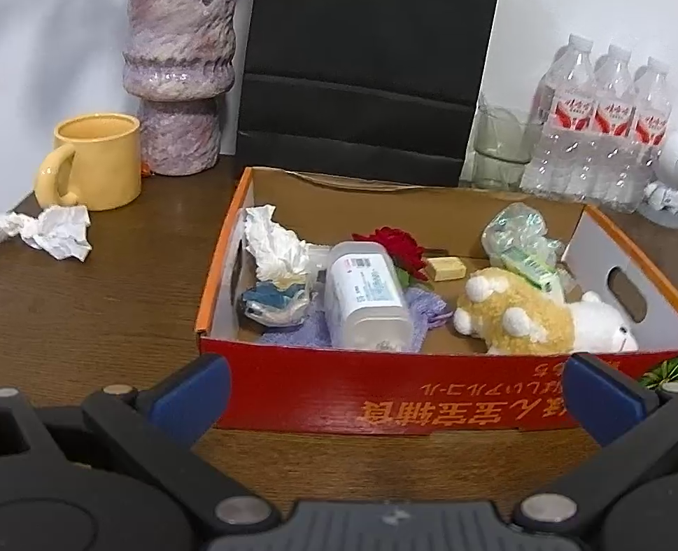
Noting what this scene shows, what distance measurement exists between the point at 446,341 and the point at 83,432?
1.056ft

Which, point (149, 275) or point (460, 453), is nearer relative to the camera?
point (460, 453)

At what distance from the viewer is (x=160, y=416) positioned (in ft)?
0.343

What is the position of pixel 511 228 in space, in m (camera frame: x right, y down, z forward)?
(0.153, -0.041, 0.446)

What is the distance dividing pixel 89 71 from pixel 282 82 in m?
0.310

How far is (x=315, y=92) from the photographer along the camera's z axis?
20.91 inches

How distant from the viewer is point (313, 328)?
364 millimetres

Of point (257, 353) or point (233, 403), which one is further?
point (233, 403)

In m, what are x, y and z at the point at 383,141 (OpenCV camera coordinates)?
(0.048, -0.146, 0.557)

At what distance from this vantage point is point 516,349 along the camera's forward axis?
32.2 centimetres

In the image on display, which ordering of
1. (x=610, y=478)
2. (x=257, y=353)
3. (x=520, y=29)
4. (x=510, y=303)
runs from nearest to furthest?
(x=610, y=478), (x=257, y=353), (x=510, y=303), (x=520, y=29)

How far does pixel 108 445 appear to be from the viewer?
3.21 inches

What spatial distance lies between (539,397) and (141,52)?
1.628 feet

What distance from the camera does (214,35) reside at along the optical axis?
1.677 feet

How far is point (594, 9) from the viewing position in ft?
1.859

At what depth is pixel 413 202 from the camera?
1.526ft

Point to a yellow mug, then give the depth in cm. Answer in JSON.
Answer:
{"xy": [93, 161], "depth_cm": 46.6}

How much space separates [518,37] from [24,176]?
2.464ft
